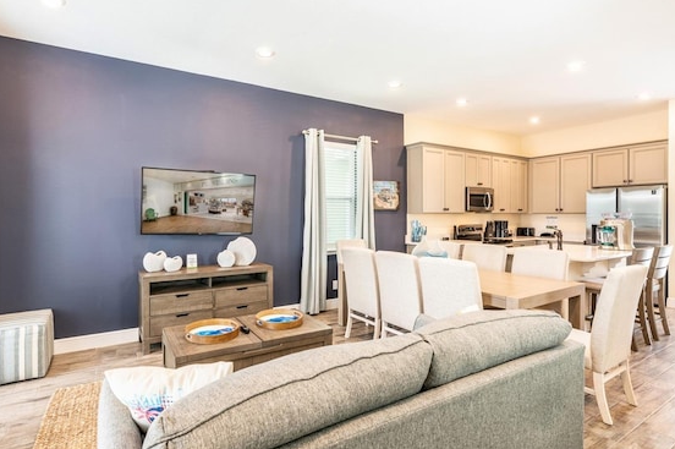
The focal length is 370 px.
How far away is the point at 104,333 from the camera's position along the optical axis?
139 inches

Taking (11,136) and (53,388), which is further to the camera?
(11,136)

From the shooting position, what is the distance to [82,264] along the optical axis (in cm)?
343

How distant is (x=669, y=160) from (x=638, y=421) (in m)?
4.21

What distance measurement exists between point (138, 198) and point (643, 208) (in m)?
6.33

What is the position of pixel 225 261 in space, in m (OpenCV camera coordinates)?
(-1.19, 0.39, 3.89)

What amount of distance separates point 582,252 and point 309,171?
3059 millimetres

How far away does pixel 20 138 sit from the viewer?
10.4 feet

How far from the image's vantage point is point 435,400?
103 cm

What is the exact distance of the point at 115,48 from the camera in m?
3.38

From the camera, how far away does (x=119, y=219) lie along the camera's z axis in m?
3.60

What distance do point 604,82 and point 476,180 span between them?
7.08 feet

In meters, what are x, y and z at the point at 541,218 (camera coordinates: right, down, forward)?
(3.77, -0.11, 6.97)

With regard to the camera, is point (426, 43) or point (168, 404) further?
point (426, 43)

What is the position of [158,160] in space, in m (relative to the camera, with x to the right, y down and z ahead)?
(-1.85, -0.65, 3.79)

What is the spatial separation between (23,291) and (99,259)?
2.05 ft

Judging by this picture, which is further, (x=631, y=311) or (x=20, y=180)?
(x=20, y=180)

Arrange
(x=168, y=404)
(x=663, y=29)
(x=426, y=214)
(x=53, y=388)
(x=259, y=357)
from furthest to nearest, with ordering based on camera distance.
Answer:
1. (x=426, y=214)
2. (x=663, y=29)
3. (x=53, y=388)
4. (x=259, y=357)
5. (x=168, y=404)

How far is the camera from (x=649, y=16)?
2934 millimetres

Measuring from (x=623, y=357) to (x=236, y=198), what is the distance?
3.64 metres

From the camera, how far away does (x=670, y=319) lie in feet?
14.4

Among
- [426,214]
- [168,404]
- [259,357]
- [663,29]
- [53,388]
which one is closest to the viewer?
[168,404]

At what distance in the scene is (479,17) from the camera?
2908 mm
